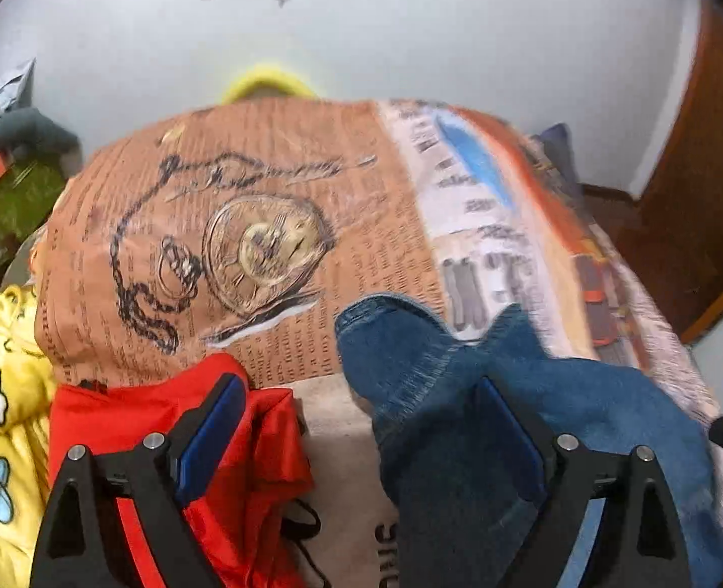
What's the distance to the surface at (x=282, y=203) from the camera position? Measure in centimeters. approx. 28 centimeters
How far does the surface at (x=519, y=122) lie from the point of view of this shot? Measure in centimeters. approx. 104 centimeters
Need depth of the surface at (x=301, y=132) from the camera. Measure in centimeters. approx. 33 centimeters
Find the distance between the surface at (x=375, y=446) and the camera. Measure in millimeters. approx. 177 millimeters
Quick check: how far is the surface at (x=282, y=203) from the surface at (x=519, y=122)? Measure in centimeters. approx. 125 centimeters
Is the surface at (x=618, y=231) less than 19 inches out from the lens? no
